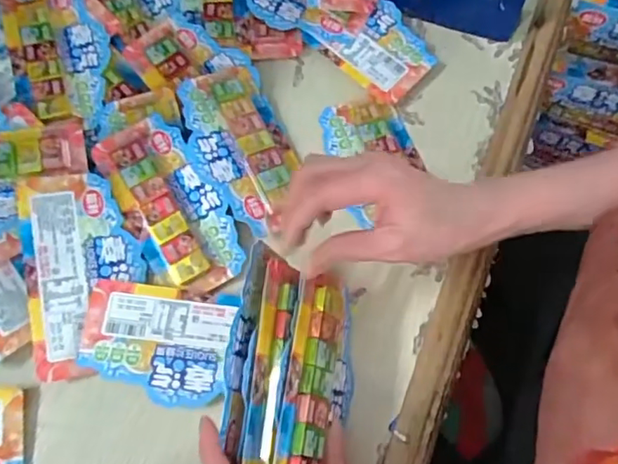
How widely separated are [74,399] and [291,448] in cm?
17.2

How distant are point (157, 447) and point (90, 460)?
4.5 cm

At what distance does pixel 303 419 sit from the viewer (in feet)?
1.071

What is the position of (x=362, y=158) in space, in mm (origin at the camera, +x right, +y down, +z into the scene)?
(32, -44, 331)

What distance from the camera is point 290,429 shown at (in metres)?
0.321

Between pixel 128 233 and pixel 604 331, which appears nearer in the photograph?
pixel 604 331

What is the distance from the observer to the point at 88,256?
16.12 inches

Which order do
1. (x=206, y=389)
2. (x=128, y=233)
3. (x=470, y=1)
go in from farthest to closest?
(x=470, y=1)
(x=128, y=233)
(x=206, y=389)

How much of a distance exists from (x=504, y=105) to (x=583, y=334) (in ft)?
0.807

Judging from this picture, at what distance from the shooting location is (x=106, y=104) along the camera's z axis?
1.504 ft

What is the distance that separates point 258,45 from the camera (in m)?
0.486

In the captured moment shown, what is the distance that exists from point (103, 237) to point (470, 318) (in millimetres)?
275

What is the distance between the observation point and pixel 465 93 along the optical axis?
1.564 feet

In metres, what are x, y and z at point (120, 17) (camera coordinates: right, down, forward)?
(-0.162, -0.185, 0.481)

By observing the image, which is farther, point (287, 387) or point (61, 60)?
point (61, 60)

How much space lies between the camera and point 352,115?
1.525 feet

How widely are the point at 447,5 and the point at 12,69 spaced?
370 mm

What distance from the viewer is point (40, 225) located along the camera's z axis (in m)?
0.406

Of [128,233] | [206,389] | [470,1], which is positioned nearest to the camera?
[206,389]

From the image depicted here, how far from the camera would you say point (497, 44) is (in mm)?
489

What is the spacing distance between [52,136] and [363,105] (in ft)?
0.814

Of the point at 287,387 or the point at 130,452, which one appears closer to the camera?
the point at 287,387

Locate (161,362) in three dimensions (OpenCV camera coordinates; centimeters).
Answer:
(-10.2, 9.0, 38.5)
